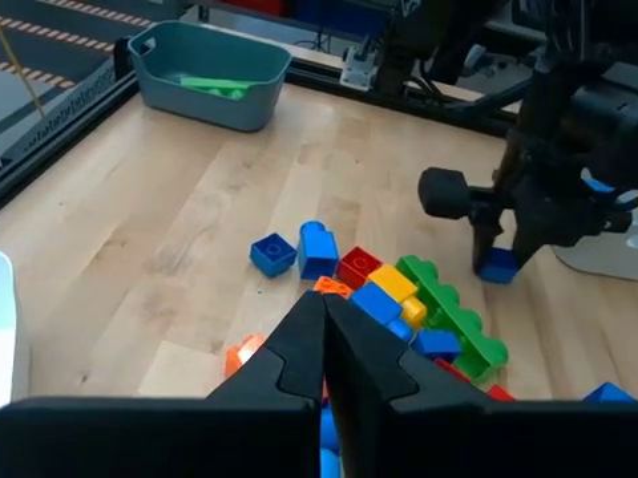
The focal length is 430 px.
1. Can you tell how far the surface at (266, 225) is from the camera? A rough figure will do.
roughly 18 in
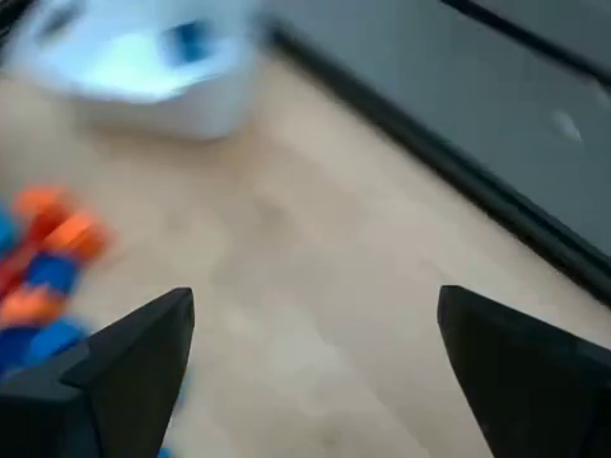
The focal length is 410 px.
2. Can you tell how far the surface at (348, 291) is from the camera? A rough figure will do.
roughly 12 in
